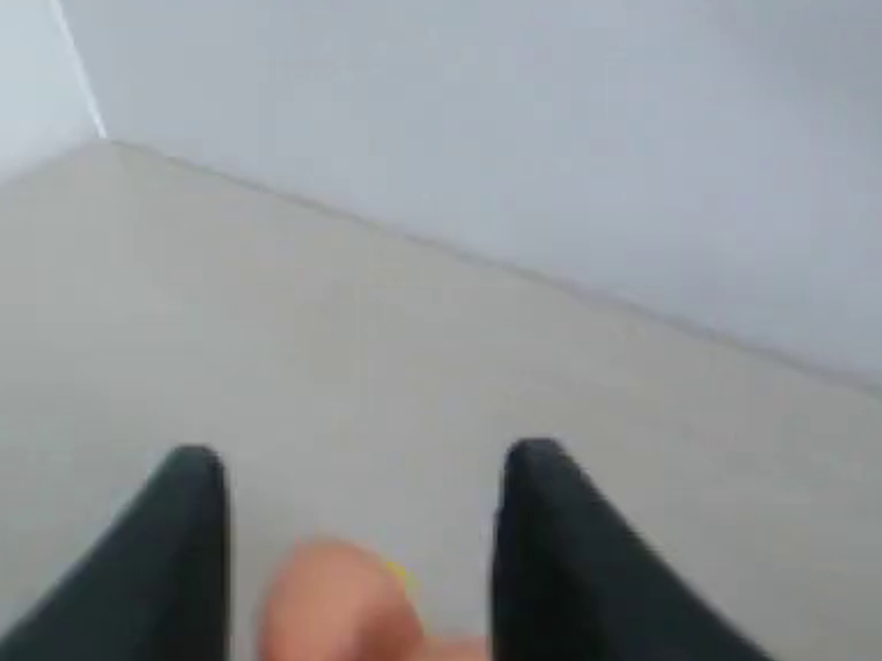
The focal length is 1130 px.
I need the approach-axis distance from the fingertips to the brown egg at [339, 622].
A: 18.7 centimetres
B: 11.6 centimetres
B
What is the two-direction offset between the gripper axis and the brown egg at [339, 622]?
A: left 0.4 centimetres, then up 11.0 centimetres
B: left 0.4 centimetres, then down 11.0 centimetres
B
